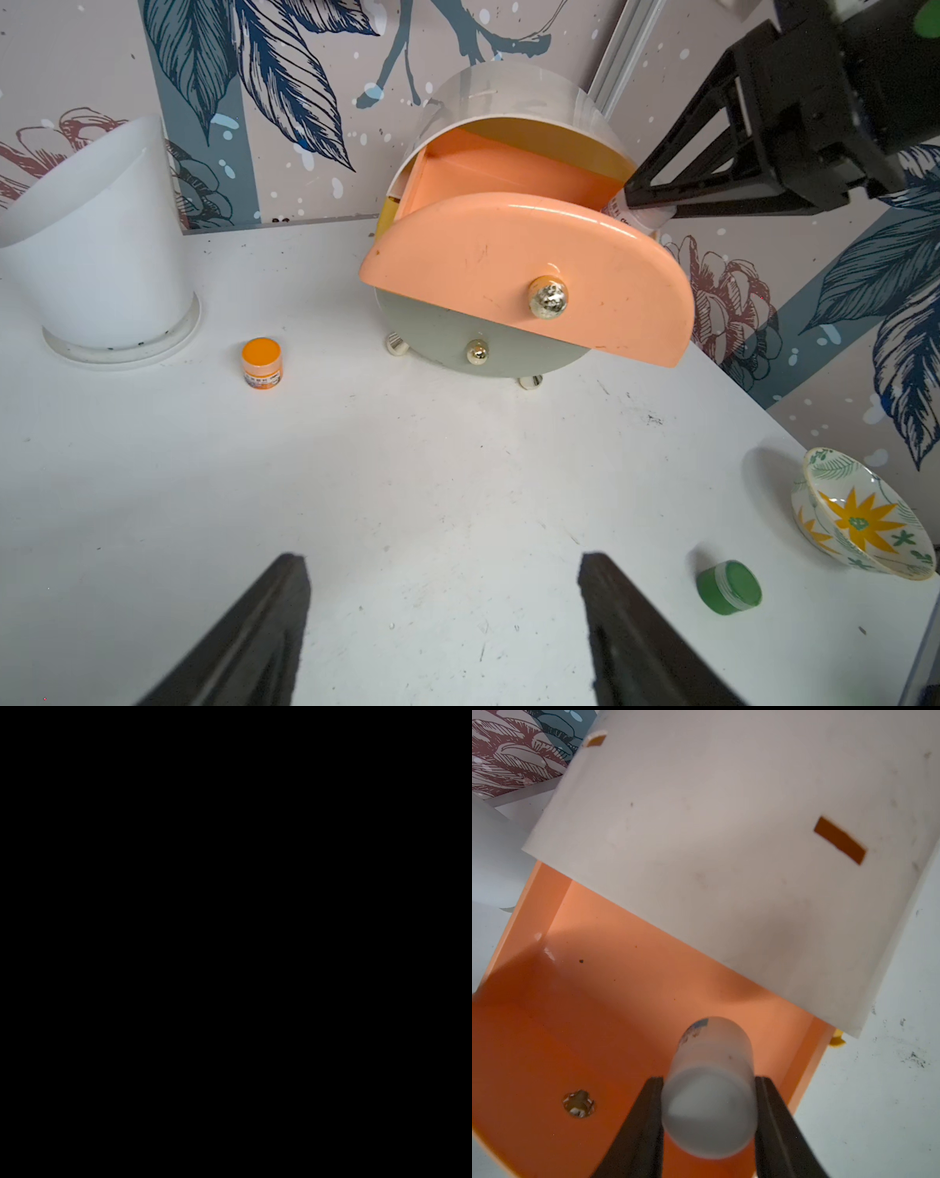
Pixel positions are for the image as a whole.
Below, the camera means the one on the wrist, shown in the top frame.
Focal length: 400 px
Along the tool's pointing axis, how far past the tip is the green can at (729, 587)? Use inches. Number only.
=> 5.7
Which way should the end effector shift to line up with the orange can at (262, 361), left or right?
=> left
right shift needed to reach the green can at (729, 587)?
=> Yes.
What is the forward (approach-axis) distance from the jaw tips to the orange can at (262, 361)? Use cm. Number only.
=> 24.6
